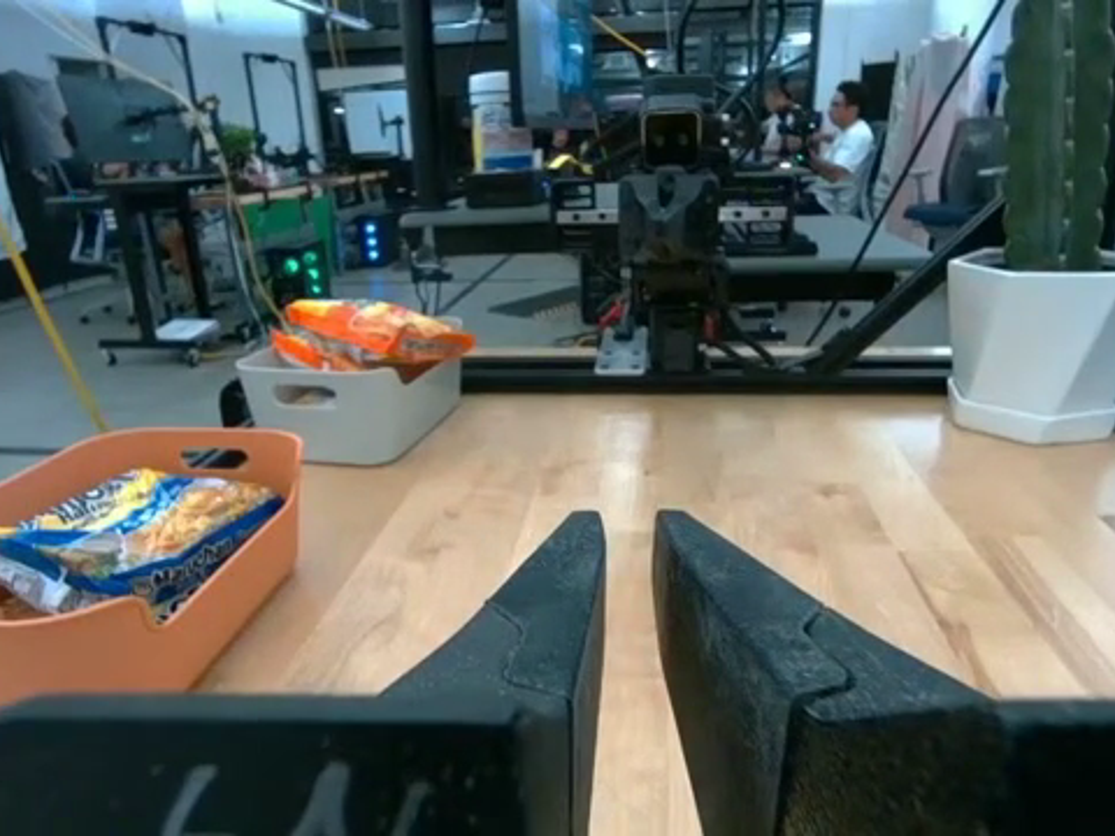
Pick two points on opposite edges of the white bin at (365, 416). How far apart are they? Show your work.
Actual size ≈ 16.3 cm
Opposite edges: (249, 401), (443, 415)
Apparent size = √((443 - 249)² + (415 - 401)²) = 195 px
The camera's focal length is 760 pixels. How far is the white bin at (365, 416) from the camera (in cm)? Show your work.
Depth = focal length × actual size / apparent size = 760 × 16.3 / 195 = 63.5 cm
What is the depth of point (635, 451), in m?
0.620
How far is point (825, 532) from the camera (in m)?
0.479
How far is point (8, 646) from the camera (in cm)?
28.4
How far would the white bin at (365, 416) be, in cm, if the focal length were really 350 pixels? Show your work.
Depth = focal length × actual size / apparent size = 350 × 16.3 / 195 = 29.3 cm
